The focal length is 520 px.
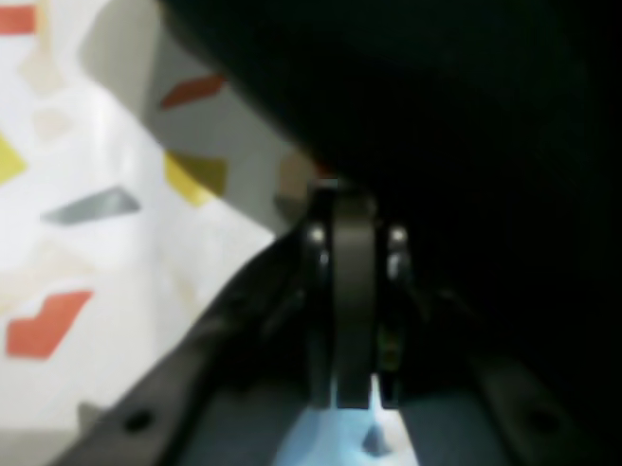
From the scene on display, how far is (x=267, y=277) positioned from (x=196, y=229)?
2.5 centimetres

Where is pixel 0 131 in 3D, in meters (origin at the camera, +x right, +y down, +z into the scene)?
(-0.058, -0.019, 0.101)

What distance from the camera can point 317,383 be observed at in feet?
0.33

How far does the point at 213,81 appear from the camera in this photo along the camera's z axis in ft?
0.37

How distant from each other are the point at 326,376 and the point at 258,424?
0.02 m

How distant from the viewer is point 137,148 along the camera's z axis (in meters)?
0.11

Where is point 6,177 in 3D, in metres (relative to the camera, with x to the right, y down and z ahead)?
(-0.057, -0.010, 0.101)

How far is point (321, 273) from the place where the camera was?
0.310ft

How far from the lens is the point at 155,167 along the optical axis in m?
0.11

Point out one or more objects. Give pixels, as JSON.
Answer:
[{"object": "t-shirt", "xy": [585, 142]}]

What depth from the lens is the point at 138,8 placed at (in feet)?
0.35

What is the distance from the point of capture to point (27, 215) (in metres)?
0.10

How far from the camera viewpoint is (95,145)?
105 mm

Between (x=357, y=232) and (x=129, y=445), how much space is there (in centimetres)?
5.1

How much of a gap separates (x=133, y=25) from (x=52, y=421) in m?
0.08
